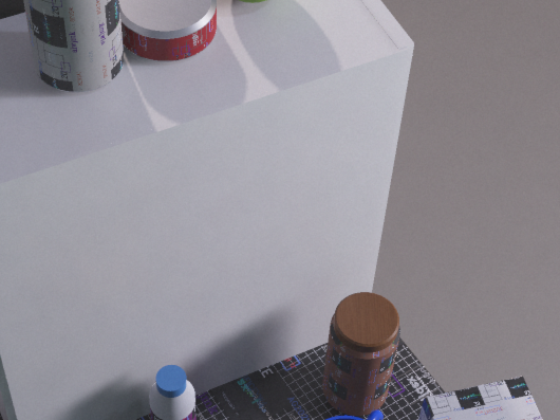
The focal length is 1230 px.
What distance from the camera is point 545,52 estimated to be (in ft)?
9.010

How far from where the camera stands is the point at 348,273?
128.4 centimetres

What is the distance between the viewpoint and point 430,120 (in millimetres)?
2605

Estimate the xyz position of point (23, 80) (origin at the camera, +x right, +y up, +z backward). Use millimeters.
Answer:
(-211, 106, -1009)

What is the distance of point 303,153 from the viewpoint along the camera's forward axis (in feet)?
3.583

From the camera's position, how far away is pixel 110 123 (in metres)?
0.983

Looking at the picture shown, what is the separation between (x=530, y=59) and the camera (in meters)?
2.730

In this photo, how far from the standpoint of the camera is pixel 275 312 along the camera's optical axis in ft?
4.183

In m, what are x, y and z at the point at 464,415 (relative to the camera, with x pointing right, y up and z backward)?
(0.170, -0.189, -1.139)

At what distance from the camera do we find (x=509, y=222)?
96.12 inches

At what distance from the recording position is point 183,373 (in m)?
1.214

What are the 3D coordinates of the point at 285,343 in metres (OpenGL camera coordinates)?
(0.006, -0.144, -1.334)
